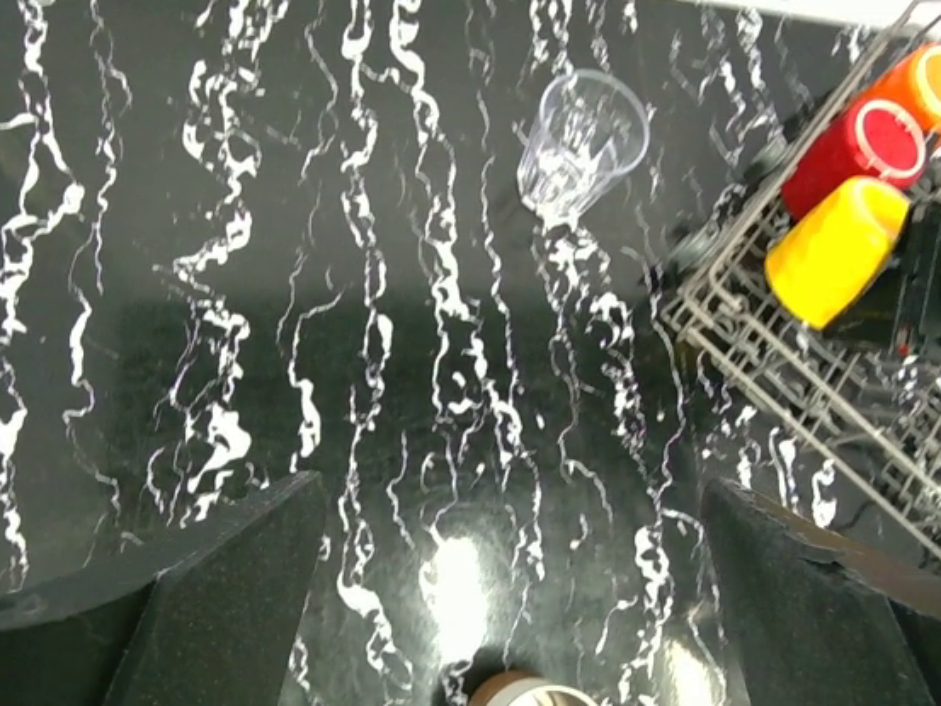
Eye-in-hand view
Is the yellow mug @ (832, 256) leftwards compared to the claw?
Nope

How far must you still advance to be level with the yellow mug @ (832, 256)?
31.1 cm ahead.

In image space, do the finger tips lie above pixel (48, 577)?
Yep.

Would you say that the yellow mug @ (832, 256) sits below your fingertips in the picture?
Nope.

